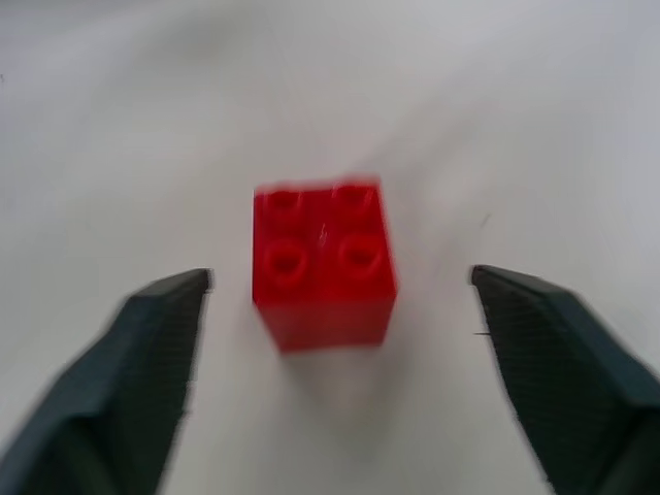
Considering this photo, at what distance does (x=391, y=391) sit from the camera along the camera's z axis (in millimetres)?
114

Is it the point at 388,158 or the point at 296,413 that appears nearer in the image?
the point at 296,413

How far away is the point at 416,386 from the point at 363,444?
0.021 metres

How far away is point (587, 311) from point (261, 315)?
0.068 m

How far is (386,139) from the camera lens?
6.45 inches

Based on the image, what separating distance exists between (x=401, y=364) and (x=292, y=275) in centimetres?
4.5

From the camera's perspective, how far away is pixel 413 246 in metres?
0.134

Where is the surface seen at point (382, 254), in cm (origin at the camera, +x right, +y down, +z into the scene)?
(1.4, 0.2, 9.9)

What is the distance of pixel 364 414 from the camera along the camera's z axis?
0.367 feet

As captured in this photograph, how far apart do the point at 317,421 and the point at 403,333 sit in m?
0.035

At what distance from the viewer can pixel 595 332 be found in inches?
2.59

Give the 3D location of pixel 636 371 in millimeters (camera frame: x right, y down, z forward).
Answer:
(47, 19, 60)

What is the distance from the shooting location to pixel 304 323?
105 mm

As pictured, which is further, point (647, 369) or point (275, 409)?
point (275, 409)

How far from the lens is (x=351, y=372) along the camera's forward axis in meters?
0.118

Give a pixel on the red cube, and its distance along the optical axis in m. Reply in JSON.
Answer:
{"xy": [325, 264], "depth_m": 0.099}

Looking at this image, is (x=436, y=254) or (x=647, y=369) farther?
(x=436, y=254)

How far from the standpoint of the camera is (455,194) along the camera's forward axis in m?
0.148
